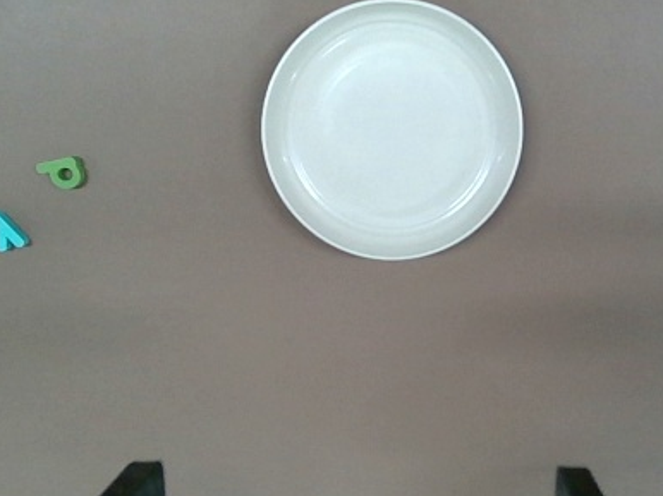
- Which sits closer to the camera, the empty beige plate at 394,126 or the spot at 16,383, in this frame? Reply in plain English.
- Looking at the empty beige plate at 394,126 and the spot at 16,383, the camera sits closer to the empty beige plate at 394,126.
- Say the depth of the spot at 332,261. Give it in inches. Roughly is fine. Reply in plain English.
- The z-distance from the camera to the spot at 332,261 is 22 in.
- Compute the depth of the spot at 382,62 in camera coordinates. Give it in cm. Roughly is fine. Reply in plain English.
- The distance from the camera to the spot at 382,62 is 51 cm.
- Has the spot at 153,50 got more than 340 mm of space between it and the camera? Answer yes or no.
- Yes
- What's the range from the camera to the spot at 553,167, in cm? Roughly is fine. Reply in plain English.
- The spot at 553,167 appears at a camera distance of 52 cm.
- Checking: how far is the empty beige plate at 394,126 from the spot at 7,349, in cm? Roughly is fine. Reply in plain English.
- The 3D distance between the empty beige plate at 394,126 and the spot at 7,349 comes to 38 cm.
